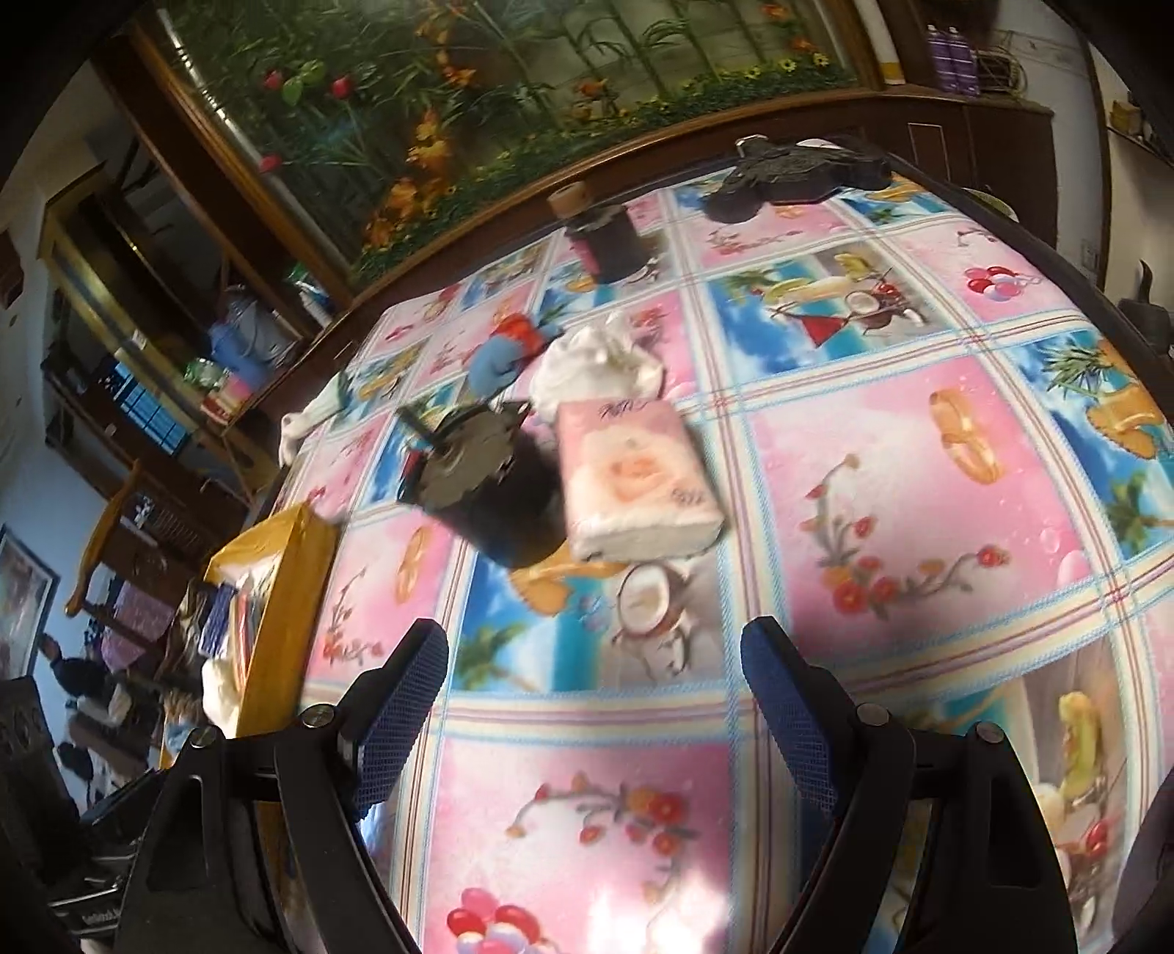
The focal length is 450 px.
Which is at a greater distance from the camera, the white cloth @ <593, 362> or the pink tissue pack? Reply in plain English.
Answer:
From the camera's viewpoint, the farther of the white cloth @ <593, 362> and the pink tissue pack is the white cloth.
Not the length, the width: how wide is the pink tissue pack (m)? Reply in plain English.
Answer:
The real width of the pink tissue pack is roughly 0.055 metres.
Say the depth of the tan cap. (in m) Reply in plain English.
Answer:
In this image, the depth of the tan cap is roughly 0.302 metres.
